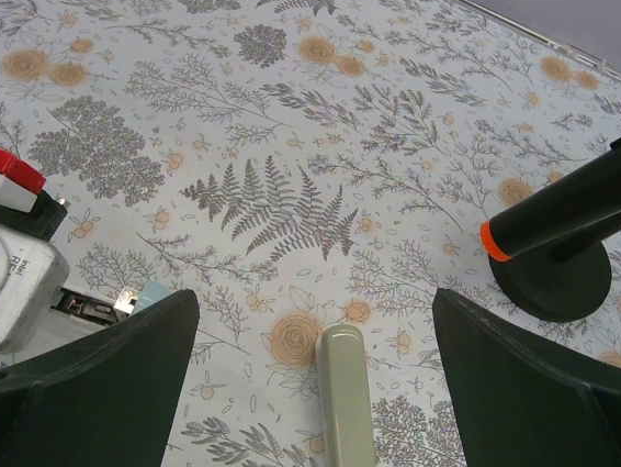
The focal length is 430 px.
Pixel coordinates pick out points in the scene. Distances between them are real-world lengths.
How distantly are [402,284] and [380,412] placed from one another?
0.351ft

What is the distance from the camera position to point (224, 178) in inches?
15.42

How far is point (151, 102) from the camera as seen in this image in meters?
0.416

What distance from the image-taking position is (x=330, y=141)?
42.5 cm

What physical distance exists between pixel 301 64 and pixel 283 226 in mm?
193

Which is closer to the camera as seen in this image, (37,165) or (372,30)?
(37,165)

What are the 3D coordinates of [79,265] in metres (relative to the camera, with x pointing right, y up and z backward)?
(-0.183, -0.025, -0.342)

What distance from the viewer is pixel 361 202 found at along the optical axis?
0.400m

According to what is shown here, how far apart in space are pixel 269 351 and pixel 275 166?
16.9cm

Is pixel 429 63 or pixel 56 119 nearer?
pixel 56 119

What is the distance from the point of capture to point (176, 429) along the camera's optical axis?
0.992 feet

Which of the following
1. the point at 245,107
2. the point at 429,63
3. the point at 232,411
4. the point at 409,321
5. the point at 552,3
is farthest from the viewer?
the point at 552,3

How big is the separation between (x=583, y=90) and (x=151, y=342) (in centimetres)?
57.2

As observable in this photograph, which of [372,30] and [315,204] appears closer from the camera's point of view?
[315,204]

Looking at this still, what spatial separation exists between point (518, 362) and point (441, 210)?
0.336m

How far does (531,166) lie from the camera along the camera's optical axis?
445 millimetres

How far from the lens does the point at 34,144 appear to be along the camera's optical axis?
15.02 inches

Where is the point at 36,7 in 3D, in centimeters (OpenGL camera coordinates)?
(-28.0, 23.1, -44.7)

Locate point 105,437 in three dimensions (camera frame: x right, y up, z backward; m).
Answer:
(-0.041, -0.041, -0.086)

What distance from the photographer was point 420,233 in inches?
15.52

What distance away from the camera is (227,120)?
16.49 inches

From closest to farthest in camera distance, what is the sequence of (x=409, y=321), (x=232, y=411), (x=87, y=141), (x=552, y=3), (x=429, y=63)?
(x=232, y=411) → (x=409, y=321) → (x=87, y=141) → (x=429, y=63) → (x=552, y=3)

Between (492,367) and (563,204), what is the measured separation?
209 mm
